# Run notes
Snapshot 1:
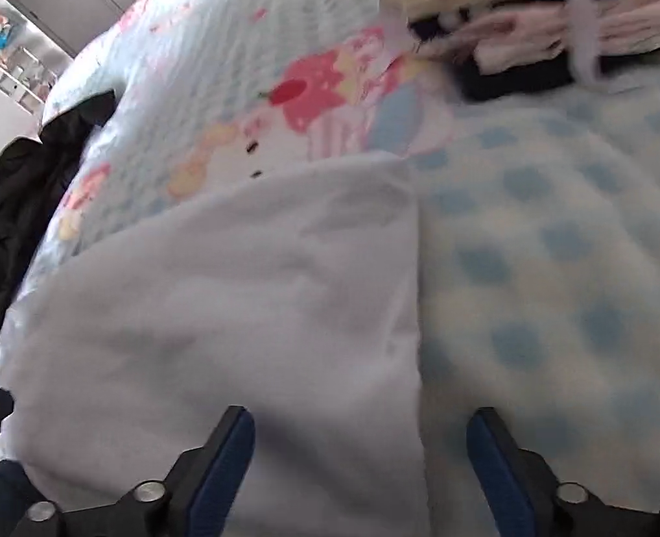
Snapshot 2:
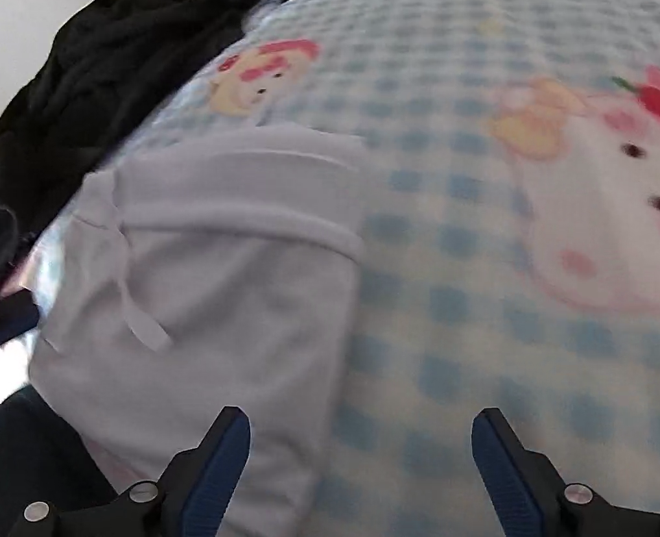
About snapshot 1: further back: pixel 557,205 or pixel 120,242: Pixel 120,242
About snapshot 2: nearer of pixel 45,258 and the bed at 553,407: The bed at 553,407
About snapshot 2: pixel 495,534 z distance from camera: 10 centimetres
